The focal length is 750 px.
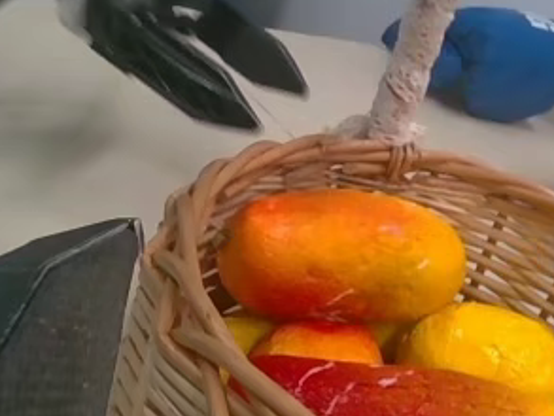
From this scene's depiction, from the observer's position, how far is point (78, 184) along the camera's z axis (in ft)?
1.345

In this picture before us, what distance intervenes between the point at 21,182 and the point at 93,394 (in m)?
0.333

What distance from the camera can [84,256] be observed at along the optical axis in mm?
83

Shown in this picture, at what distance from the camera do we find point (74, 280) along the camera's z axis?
0.080m

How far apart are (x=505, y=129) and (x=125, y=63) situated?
21.29 inches

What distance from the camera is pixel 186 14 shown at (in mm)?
355

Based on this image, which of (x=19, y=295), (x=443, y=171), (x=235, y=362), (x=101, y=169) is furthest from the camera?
(x=101, y=169)

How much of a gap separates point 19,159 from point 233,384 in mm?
285

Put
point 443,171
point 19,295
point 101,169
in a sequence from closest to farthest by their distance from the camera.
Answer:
point 19,295
point 443,171
point 101,169

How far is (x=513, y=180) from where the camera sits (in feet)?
0.983

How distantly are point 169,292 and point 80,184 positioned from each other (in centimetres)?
23.3

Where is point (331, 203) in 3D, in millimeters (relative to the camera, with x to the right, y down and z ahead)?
(20, -2, 271)

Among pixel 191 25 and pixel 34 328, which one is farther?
pixel 191 25

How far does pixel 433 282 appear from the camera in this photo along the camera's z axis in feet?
0.926

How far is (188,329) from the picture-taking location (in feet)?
0.578

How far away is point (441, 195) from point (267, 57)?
121 millimetres

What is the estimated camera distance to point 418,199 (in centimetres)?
31.5

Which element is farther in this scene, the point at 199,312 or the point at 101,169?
the point at 101,169

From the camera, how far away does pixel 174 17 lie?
341 millimetres

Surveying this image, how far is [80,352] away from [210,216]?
172 millimetres

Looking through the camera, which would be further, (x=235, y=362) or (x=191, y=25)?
(x=191, y=25)

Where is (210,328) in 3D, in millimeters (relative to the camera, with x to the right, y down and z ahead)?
(-15, 28, 174)

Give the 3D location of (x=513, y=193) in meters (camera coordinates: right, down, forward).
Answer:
(0.097, -0.006, 0.300)
